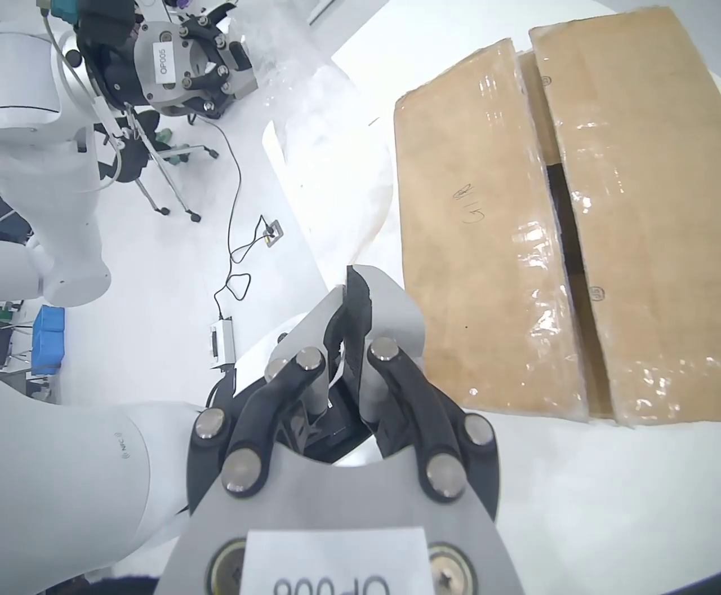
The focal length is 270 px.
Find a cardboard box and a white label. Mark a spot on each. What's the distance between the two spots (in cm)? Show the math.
Cardboard box: at (484, 273), depth ≈ 20.6 cm
White label: at (164, 58), depth ≈ 22.0 cm
Offset in the image plane ≈ 32.7 cm
Depth offset = 22.0 - 20.6 = 1.4 cm
Total distance = √(offset in the image plane² + depth offset²) = √(32.7² + 1.4²) = 32.7 cm
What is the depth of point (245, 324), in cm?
142.2
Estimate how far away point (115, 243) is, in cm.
227.2
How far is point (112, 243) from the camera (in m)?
2.30
